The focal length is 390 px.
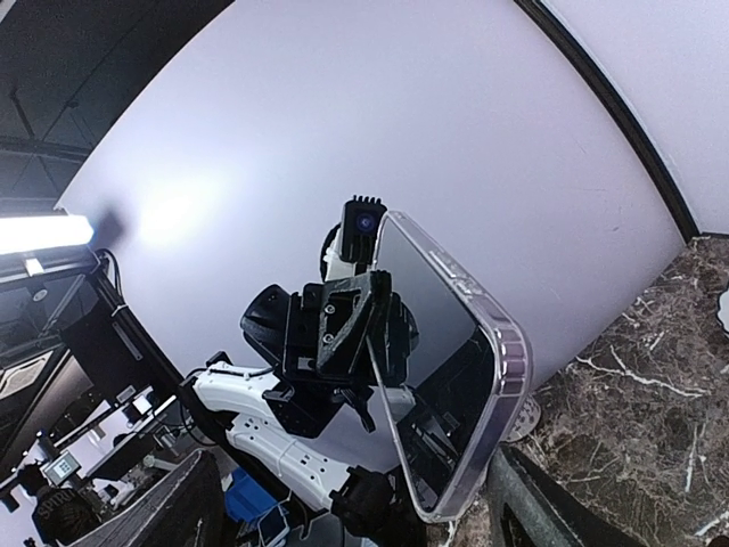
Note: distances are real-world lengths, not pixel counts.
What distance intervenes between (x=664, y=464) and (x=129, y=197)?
95.7 centimetres

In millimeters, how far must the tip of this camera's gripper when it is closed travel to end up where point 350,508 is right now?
450

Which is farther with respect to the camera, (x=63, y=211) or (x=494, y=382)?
(x=63, y=211)

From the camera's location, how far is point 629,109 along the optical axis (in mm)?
561

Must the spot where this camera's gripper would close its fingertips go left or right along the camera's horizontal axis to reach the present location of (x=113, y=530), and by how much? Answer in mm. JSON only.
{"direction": "left", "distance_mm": 46}

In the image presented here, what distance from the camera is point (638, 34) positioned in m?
0.413

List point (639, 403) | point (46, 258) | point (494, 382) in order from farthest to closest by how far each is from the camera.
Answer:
point (46, 258)
point (639, 403)
point (494, 382)

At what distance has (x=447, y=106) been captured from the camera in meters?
0.619

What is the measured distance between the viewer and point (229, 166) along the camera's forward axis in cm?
66.3

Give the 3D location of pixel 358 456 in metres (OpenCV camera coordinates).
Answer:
(0.009, 0.361, 0.718)

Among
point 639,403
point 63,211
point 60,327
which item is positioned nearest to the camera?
point 639,403

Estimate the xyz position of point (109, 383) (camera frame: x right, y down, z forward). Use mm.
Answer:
(-573, 256, 770)

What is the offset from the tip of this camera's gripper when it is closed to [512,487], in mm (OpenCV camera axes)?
(38, 0, -14)

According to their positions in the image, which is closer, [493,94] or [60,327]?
[493,94]

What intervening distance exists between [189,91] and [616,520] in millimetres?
922

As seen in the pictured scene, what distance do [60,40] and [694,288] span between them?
326.0 cm

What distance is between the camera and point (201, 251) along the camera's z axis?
69.1 centimetres

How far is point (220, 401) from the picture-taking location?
0.495m

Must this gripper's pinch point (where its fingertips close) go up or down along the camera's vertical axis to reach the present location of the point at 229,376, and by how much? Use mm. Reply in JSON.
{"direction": "down", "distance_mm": 83}

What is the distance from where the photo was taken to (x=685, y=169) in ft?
1.697

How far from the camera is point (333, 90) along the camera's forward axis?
0.628 meters

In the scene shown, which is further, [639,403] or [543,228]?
[543,228]

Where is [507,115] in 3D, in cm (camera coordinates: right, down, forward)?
(27.0, -27.9, 61.2)

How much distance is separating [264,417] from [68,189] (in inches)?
27.04

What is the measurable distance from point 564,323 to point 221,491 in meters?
0.707

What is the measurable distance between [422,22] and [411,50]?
6.4 centimetres

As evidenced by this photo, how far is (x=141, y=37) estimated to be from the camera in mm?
2329
